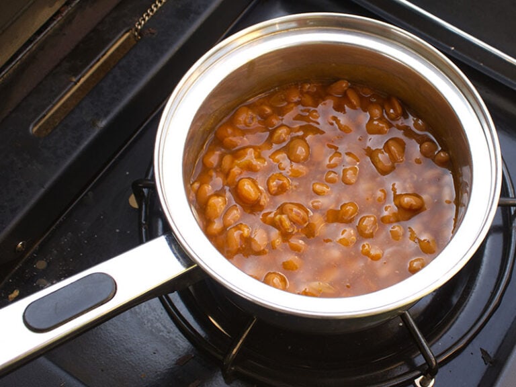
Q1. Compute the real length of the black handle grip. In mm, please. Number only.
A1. 44

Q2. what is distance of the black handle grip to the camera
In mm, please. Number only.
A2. 376

